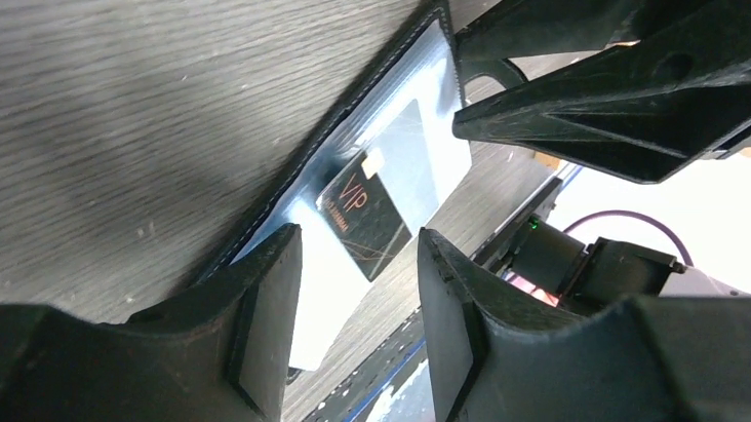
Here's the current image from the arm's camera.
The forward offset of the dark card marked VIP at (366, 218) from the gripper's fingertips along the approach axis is 2.1 cm.
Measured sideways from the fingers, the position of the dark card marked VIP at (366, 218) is 0.3 cm to the right.
